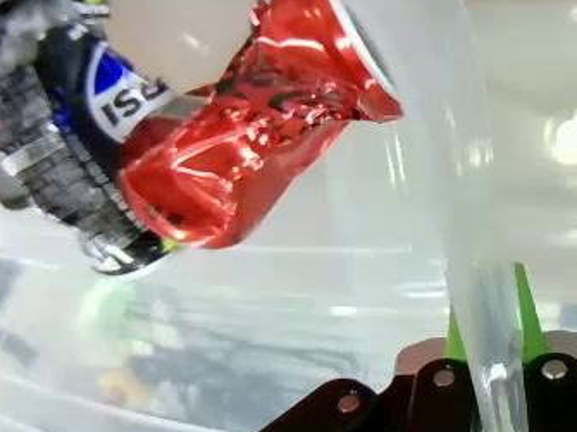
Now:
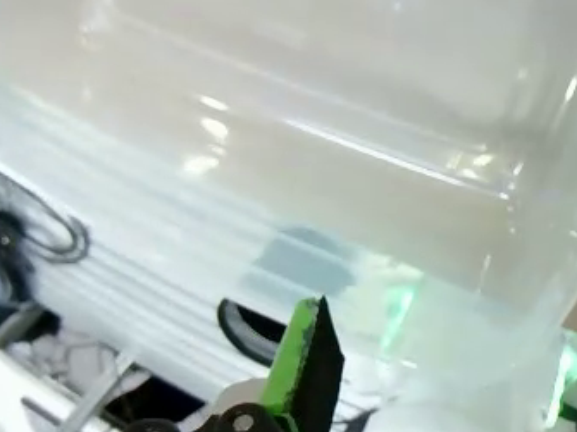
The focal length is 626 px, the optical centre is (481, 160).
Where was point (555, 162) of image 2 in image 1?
out of view
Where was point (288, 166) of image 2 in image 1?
out of view
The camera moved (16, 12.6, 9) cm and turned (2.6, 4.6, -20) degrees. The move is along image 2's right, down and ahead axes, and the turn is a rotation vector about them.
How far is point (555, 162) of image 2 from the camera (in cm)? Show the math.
Match in image 1: out of view, so can't triangulate
Depth by eye ≈ 29.1 cm
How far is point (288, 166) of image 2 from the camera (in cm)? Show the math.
Match in image 1: out of view, so can't triangulate
Depth by eye ≈ 32.7 cm
